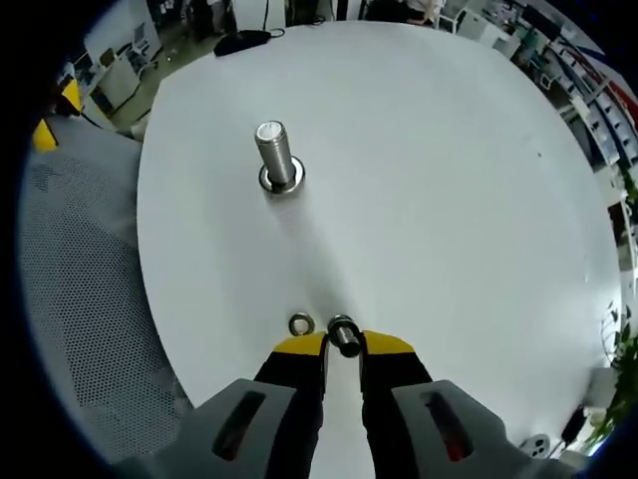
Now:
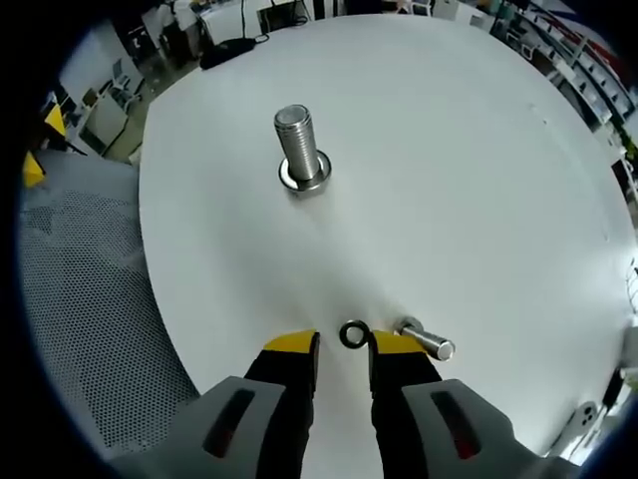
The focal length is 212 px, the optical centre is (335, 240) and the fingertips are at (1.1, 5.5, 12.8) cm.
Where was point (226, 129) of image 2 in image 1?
[225, 122]
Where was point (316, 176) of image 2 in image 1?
[291, 181]
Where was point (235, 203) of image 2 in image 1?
[221, 195]
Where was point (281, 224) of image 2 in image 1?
[256, 220]
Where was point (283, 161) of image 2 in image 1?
[264, 166]
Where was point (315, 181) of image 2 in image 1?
[290, 185]
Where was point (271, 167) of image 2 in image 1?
[254, 168]
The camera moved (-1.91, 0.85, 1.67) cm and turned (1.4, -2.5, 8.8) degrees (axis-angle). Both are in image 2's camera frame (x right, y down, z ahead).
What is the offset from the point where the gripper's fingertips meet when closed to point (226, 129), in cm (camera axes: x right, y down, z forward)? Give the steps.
In image 1: (225, 122)
Lens distortion: large, but it has little effect on this depth
Corrected for the turn = (225, 122) rotated by (-1.4, 2.5, -8.8) degrees = (222, 148)
Disparity in y = 148 - 129 = 19 px
Pixels from centre = 148 - 240 = -92 px
Depth = (focal length * move down - pixels from centre * move ahead) / disparity = (212 * 0.85 - (-92) * 1.67) / 19 = (180.2 - (-153.64)) / 19 = 333.84 / 19 = 17.6 cm
Right of the camera: about -11.2 cm
Down from the camera: about -11.5 cm
Offset = (right, down, depth) - fingertips = (-11.2, -11.5, 17.6) - (1.1, 5.5, 12.8) = (-12.3, -17.0, 4.8) cm
Between the fingers? no
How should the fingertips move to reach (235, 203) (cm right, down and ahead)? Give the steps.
In image 1: (221, 195)
Lens distortion: large, but it has little effect on this depth
Corrected for the turn = (221, 195) rotated by (-1.4, 2.5, -8.8) degrees = (228, 218)
Disparity in y = 218 - 203 = 15 px
Pixels from centre = 218 - 240 = -22 px
Depth = (focal length * move down - pixels from centre * move ahead) / disparity = (212 * 0.85 - (-22) * 1.67) / 15 = (180.2 - (-36.74)) / 15 = 216.94 / 15 = 14.5 cm
Right of the camera: about -7.5 cm
Down from the camera: about -2.8 cm
Offset = (right, down, depth) - fingertips = (-7.5, -2.8, 14.5) - (1.1, 5.5, 12.8) = (-8.6, -8.3, 1.7) cm
Between the fingers? no
